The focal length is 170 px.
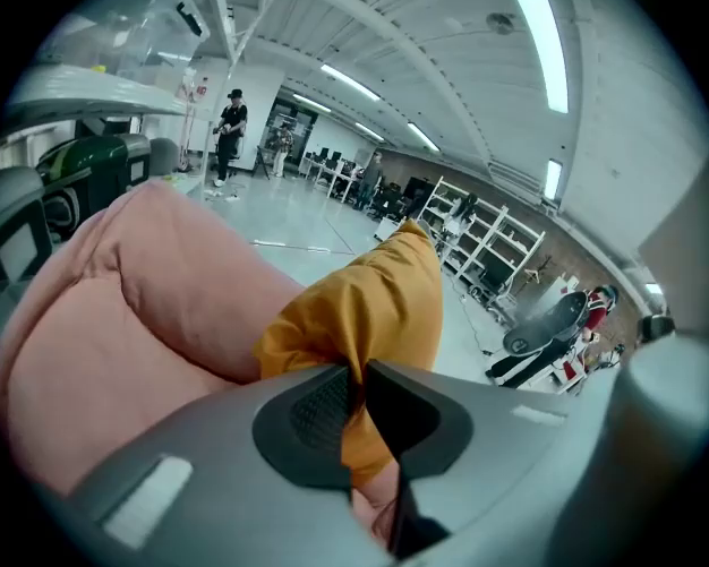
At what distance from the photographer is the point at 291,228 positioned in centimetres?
209.8

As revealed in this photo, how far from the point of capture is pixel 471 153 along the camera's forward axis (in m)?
2.928

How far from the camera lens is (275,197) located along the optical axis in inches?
106.47

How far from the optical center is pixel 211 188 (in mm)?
1956

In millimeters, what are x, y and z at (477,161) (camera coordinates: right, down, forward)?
(3005, -2978, 3063)

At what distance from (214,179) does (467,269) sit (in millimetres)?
5631

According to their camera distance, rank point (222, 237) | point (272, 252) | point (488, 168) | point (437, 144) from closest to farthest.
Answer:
point (222, 237) < point (272, 252) < point (488, 168) < point (437, 144)

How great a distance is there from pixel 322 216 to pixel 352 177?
2.028 meters

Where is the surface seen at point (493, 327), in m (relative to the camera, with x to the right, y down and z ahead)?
(2.450, 0.801, 2.494)

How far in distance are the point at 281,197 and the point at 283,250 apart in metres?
1.817

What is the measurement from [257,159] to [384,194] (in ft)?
11.078

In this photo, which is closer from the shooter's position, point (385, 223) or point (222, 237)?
point (222, 237)

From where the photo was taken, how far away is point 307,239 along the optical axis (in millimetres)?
2040

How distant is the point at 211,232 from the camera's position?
155 millimetres

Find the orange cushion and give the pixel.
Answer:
(377, 307)

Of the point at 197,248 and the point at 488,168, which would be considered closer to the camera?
the point at 197,248

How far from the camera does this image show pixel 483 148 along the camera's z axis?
8.036 feet

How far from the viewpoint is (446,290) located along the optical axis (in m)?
2.797
